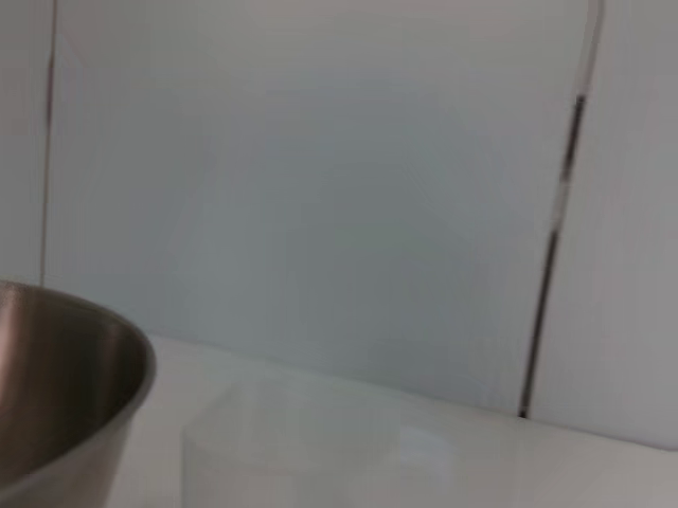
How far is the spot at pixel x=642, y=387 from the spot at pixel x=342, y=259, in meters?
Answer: around 0.208 meters
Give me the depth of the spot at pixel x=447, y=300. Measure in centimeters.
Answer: around 43.1 centimeters
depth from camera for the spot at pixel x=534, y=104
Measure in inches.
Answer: around 15.5 inches
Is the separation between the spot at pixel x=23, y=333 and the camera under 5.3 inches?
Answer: no
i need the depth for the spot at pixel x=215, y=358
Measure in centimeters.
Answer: around 47.7 centimeters
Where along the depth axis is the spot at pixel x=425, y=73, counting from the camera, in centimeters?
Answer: around 41.2 centimeters
